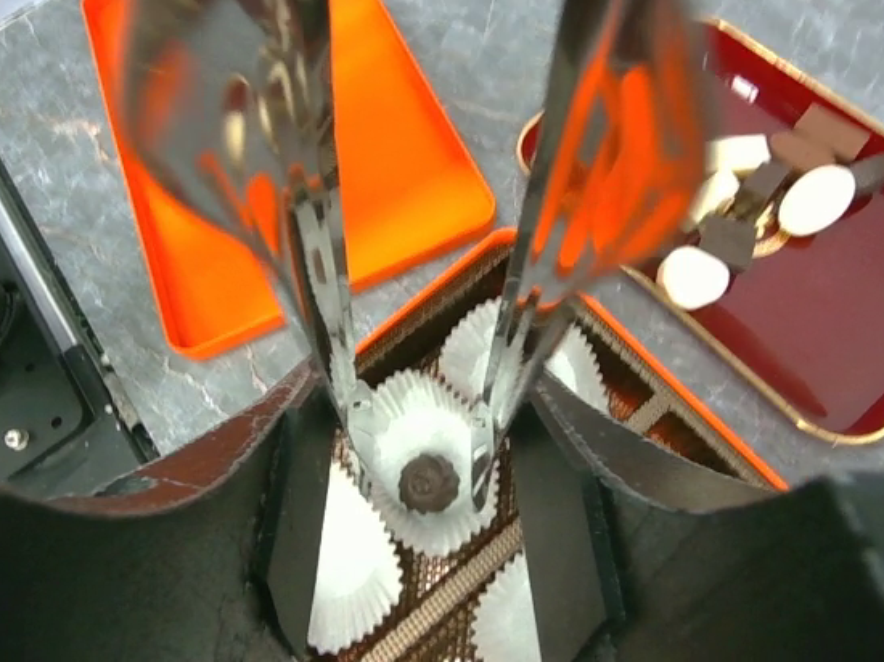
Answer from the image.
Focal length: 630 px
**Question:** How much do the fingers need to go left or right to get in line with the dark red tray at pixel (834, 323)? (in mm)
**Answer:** right 215 mm

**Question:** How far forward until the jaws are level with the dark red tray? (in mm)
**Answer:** about 110 mm

